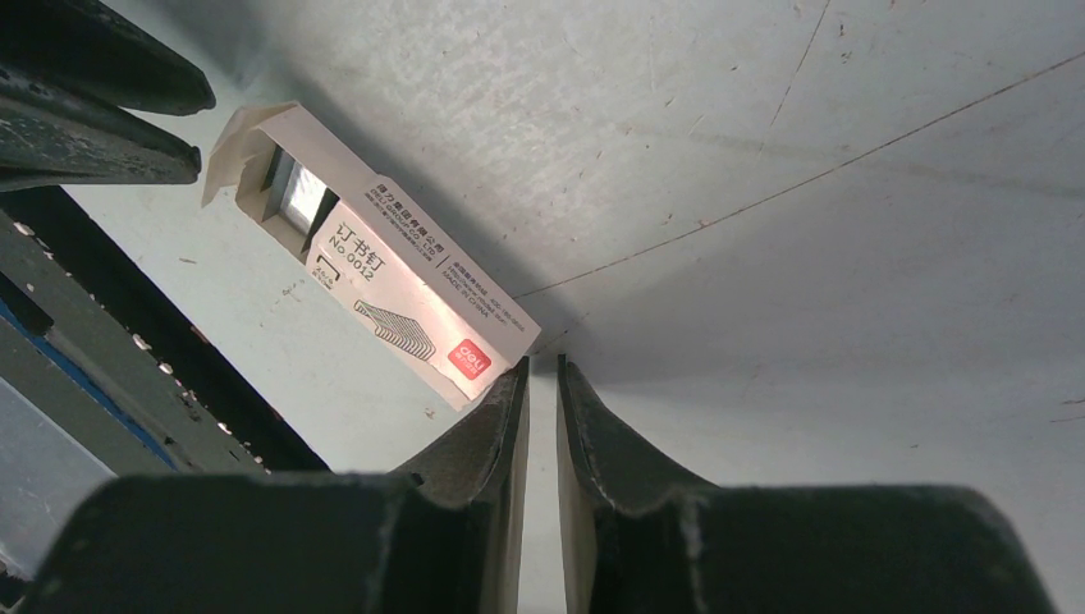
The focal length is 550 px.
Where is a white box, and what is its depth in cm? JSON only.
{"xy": [378, 255], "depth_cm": 12.3}
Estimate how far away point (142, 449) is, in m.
0.263
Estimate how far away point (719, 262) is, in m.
0.118
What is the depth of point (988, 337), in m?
0.108
